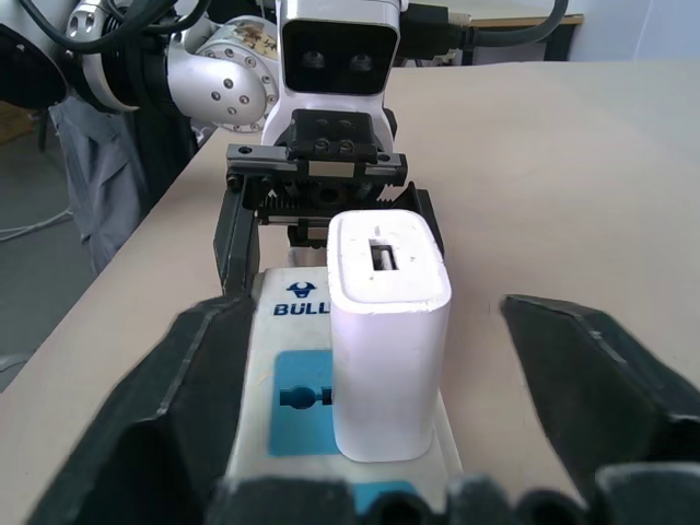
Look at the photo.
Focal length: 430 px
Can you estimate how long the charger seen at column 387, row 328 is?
6.0 cm

